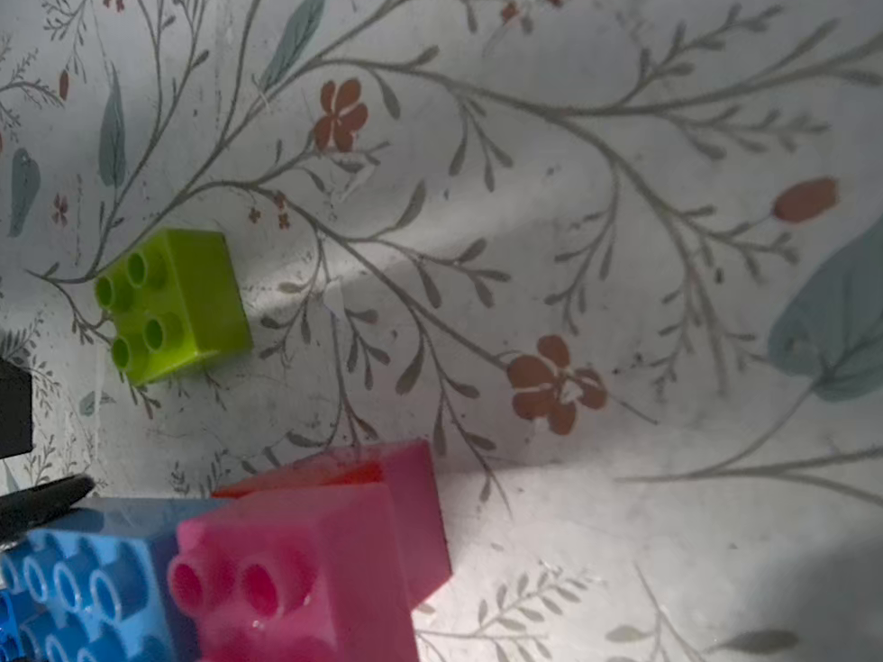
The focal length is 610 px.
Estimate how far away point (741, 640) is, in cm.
10.8
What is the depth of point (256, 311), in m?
0.165
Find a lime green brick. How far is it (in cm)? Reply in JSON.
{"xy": [168, 289], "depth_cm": 15.5}
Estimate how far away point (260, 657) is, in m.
0.098
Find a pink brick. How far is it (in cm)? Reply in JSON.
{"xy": [288, 575], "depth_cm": 8.9}
